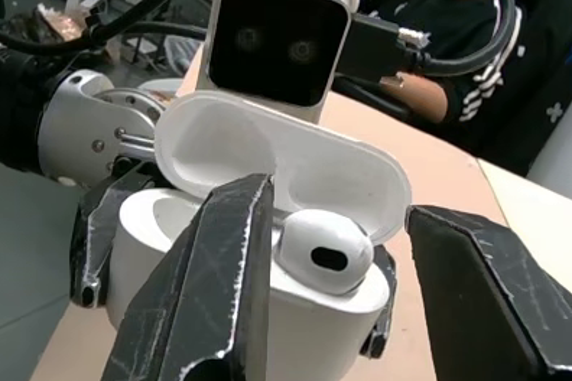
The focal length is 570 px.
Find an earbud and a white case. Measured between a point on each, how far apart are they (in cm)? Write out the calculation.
Earbud: at (324, 248), depth ≈ 11.2 cm
White case: at (217, 137), depth ≈ 13.1 cm
Offset in the image plane ≈ 3.3 cm
Depth offset = 13.1 - 11.2 = 1.9 cm
Distance = sqrt(offset in the image plane^2 + depth offset^2) = sqrt(3.3^2 + 1.9^2) = 3.8 cm
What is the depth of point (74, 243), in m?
0.136
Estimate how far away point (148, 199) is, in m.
0.130
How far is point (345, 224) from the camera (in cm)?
11.5
